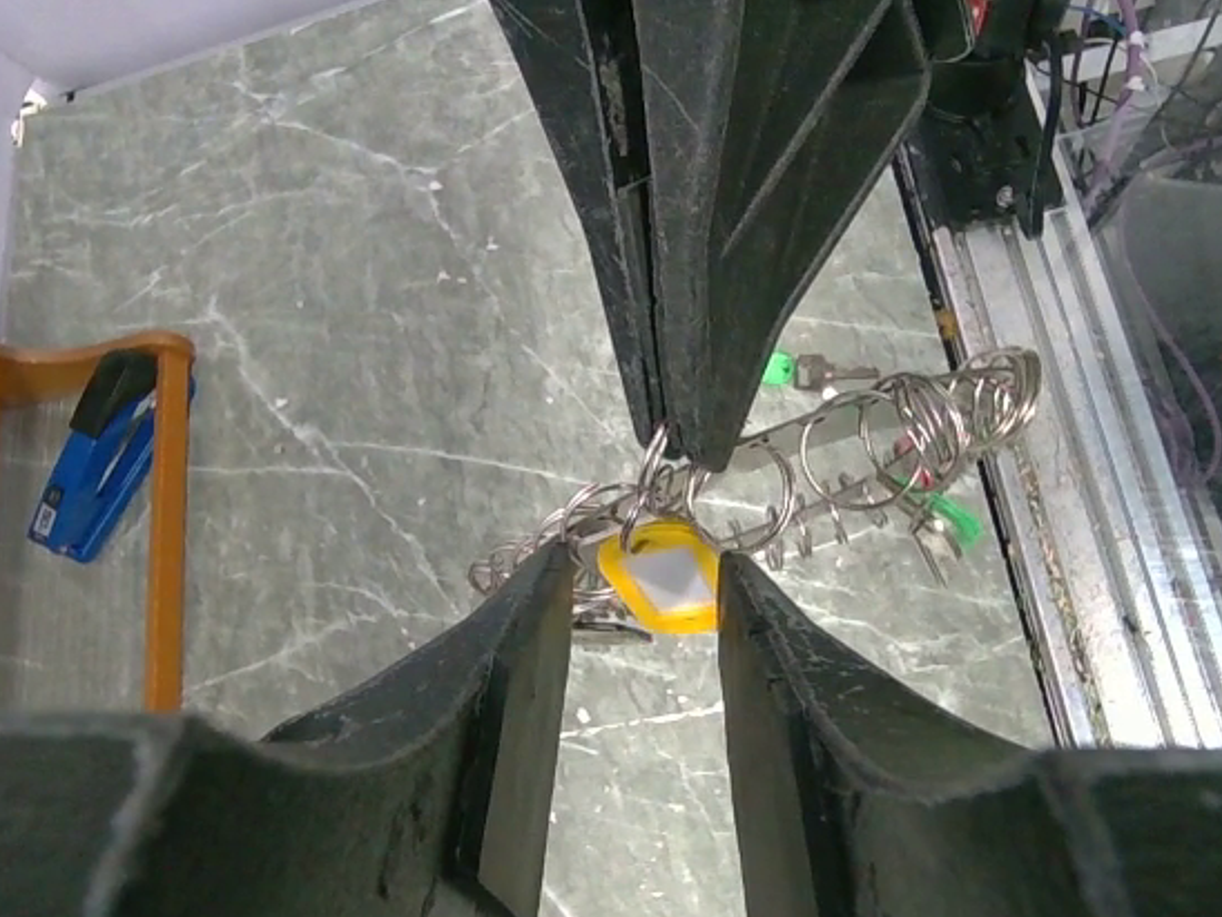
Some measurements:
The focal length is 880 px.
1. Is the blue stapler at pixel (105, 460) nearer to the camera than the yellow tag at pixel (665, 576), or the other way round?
The nearer one is the yellow tag.
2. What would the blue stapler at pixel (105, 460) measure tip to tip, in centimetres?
It's 15.2 cm long.
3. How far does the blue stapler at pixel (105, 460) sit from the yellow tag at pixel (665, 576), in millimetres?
I get 582 mm.
